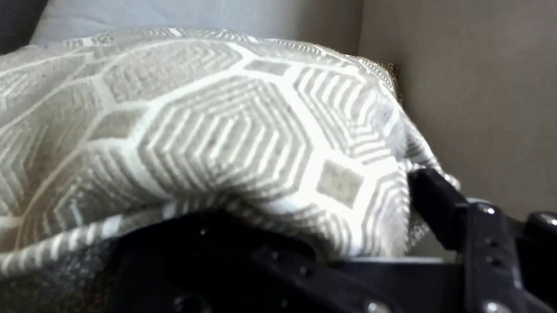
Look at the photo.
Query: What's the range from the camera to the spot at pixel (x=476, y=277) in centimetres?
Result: 7.8 cm
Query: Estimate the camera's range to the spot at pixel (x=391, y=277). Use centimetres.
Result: 8.9 cm
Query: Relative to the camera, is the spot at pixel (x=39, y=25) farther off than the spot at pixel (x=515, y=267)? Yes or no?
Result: Yes
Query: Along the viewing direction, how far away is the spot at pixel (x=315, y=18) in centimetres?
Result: 63.3 cm
